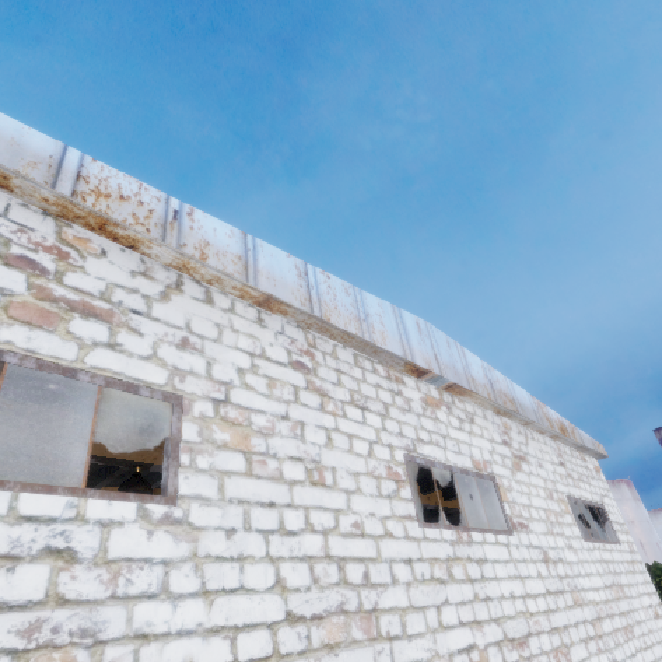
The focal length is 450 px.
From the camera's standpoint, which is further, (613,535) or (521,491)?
(613,535)

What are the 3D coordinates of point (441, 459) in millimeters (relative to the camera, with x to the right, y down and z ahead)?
(1804, 2121, 7225)

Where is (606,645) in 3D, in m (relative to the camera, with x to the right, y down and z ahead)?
(5.20, 5.96, 8.21)

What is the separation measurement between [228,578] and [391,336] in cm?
461

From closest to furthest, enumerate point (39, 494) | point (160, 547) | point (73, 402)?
point (39, 494) < point (160, 547) < point (73, 402)

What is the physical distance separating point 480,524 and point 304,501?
43.5ft

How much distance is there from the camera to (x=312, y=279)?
6528 mm

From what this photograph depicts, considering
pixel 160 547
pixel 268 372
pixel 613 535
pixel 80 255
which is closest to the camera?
pixel 160 547

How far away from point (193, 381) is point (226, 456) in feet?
2.71

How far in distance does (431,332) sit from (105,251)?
602 centimetres

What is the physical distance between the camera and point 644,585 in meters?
11.5

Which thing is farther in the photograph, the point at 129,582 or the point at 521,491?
the point at 521,491

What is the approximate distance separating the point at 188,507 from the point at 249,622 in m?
1.09

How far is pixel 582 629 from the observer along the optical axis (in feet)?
25.8

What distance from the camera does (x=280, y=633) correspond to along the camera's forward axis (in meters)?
3.79

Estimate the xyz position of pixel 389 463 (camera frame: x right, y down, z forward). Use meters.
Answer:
(0.82, 1.87, 6.16)

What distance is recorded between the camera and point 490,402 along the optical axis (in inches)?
367

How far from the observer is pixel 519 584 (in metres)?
7.06

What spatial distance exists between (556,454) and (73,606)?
38.0 ft

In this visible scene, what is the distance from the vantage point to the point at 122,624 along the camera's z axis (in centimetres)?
301

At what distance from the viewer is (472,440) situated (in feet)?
27.5

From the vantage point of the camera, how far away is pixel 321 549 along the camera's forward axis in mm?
4567

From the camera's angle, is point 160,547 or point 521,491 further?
point 521,491
